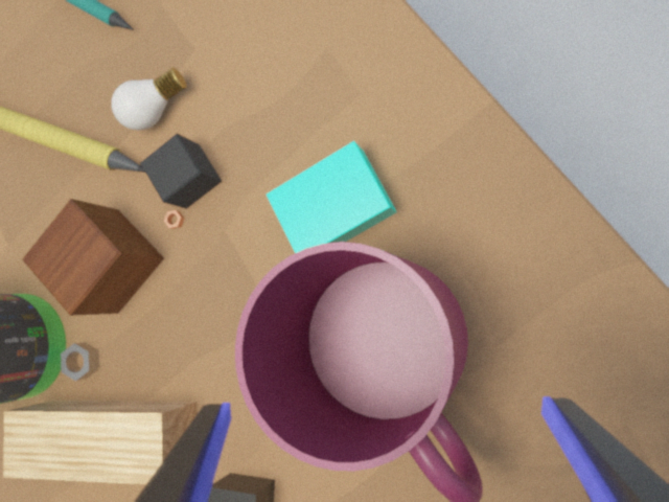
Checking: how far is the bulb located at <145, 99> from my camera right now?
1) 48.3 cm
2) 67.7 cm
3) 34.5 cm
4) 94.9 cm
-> 3
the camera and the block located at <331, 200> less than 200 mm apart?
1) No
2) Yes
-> 1
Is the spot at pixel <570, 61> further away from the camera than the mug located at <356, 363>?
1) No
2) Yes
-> 2
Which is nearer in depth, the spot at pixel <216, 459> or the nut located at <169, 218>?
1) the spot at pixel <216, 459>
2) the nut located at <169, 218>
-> 1
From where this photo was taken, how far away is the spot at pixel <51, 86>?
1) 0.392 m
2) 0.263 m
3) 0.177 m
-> 1
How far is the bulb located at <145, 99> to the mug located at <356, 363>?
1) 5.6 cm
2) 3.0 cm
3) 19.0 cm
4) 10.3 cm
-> 3
